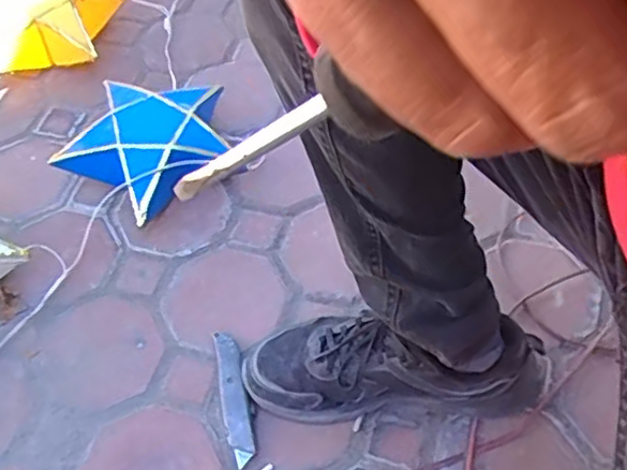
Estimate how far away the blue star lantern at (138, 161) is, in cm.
90.5
